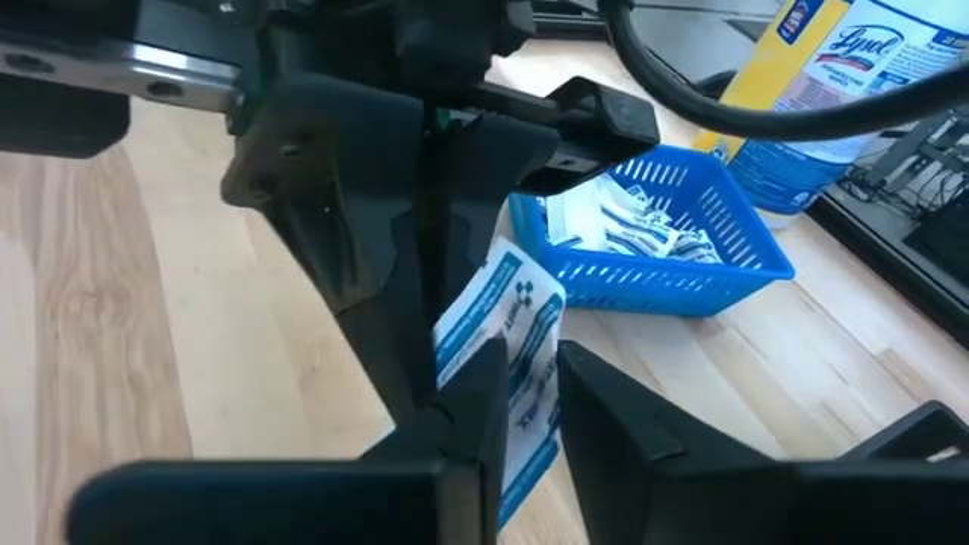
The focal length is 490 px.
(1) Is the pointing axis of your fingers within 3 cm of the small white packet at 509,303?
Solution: yes
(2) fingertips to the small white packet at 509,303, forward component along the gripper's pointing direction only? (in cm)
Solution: 0.7
